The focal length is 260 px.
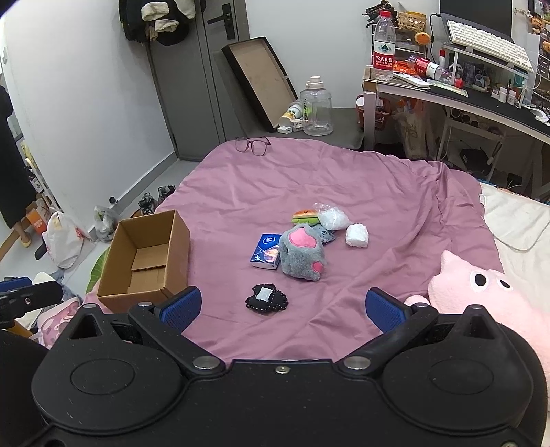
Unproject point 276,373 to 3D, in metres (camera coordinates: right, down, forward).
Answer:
(-0.001, 0.035, 0.054)

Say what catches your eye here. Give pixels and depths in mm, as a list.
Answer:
- blue tissue pack (266, 255): 488 mm
- pink plush pig (488, 295): 297 mm

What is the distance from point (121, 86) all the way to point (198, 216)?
129.4cm

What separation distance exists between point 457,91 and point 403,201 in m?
0.452

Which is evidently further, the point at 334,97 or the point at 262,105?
the point at 334,97

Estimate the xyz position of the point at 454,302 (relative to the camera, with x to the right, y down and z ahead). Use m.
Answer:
(0.277, 0.122, 0.332)

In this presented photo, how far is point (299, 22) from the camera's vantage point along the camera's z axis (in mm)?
915

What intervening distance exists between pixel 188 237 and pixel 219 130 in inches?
47.93

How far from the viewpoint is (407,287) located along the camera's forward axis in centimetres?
42.5

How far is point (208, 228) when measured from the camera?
596mm

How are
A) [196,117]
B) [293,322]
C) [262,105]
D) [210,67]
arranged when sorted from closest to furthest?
1. [293,322]
2. [262,105]
3. [210,67]
4. [196,117]

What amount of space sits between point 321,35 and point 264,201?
895 mm

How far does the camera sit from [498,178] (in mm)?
848

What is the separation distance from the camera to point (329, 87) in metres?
1.117

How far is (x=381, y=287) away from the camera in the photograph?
42.0 centimetres

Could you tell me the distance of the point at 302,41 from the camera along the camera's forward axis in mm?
983

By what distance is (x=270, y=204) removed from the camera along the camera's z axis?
24.83 inches

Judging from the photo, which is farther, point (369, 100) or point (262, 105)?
point (262, 105)
